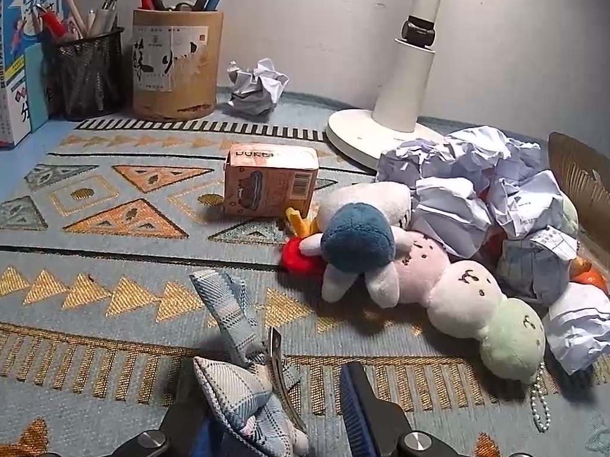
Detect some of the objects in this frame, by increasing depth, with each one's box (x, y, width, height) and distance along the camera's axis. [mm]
1. blue and white plush toy: [300, 182, 113, 126], 171 mm
2. crumpled white paper: [487, 170, 77, 69], 190 mm
3. crumpled white paper: [377, 126, 134, 66], 196 mm
4. crumpled white paper: [496, 227, 81, 79], 196 mm
5. crumpled white paper: [411, 177, 81, 81], 198 mm
6. crumpled white paper: [495, 136, 52, 46], 201 mm
7. small orange box: [223, 143, 96, 74], 219 mm
8. brown cylindrical pen holder: [130, 9, 93, 111], 295 mm
9. black mesh pen holder: [44, 27, 81, 93], 317 mm
10. crumpled white paper: [227, 58, 62, 58], 345 mm

